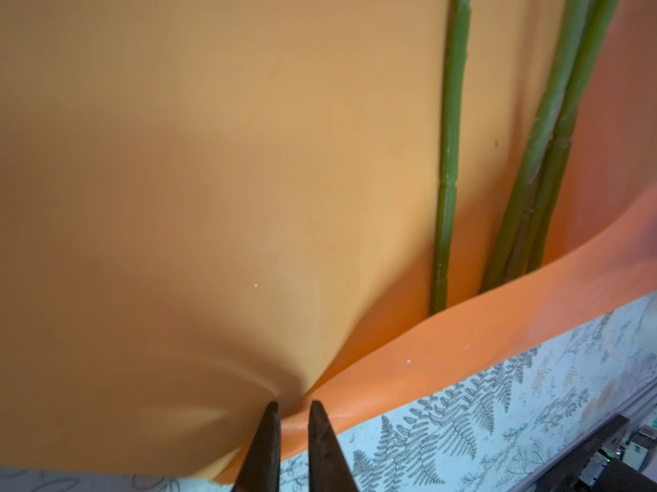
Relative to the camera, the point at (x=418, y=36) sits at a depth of 8.6 cm.
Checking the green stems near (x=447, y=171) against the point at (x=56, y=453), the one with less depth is the point at (x=56, y=453).
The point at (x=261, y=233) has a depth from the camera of 7.3 cm.
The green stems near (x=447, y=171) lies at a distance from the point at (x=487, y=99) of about 2.9 cm.
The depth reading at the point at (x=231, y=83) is 6.2 cm.
